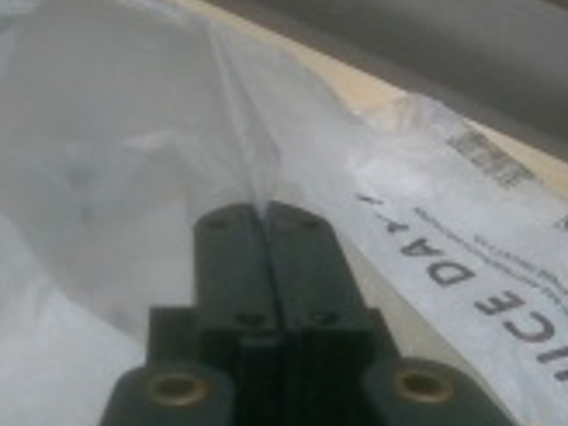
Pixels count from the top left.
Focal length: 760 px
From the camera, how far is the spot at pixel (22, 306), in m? About 0.286 m.
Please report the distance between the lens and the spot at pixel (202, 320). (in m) About 0.082 m.
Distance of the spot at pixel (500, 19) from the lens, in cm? About 230.6 cm.
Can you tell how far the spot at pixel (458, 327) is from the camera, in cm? About 27.4 cm.
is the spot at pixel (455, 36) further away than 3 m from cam Nope.
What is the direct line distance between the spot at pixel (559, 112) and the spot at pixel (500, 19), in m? About 0.455 m.
